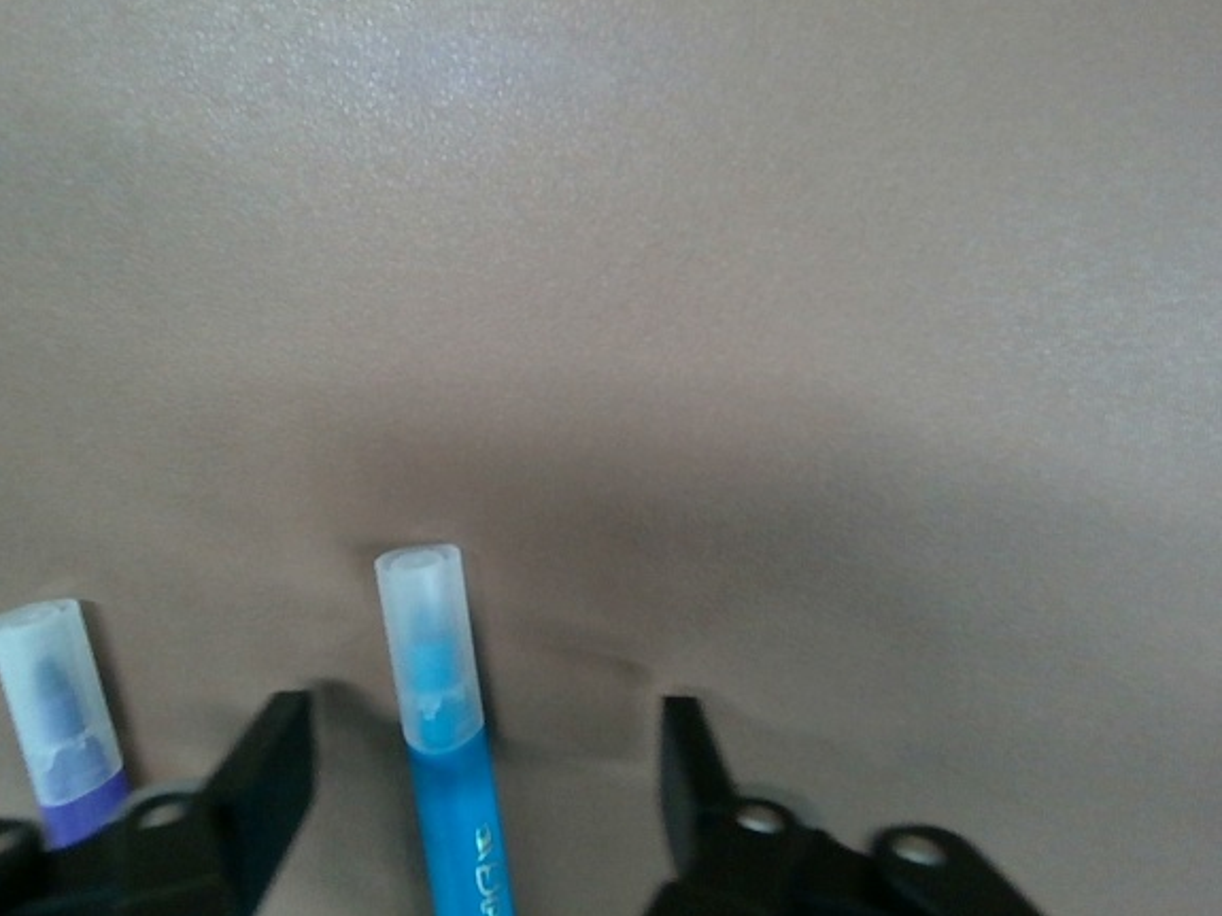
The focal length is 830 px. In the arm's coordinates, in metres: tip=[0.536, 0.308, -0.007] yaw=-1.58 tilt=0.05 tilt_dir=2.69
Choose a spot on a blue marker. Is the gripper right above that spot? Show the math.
Blue marker: pixel (421, 585)
Spot straight below the gripper: (492, 734)
Offset right in the picture ≈ -0.011 m
Offset up in the picture ≈ 0.035 m
Picture right, in the arm's axes = (cos(yaw), sin(yaw)) = (cos(-1.58), sin(-1.58)) = (-0.009, -1.000)
Picture up, in the arm's axes = (-sin(yaw), cos(yaw)) = (1.000, -0.009)
Move = offset right × picture right + offset up × picture up = -0.011 × (-0.009, -1.000) + 0.035 × (1.000, -0.009) = (0.035, 0.011) m
Target = tip + move = (0.536, 0.308) + (0.035, 0.011) = (0.571, 0.319) m
Distance to move = √(0.035² + 0.011²) = 0.037 m
Lined up (within 0.02 m)? 0.037 ≥ 0.02, so no
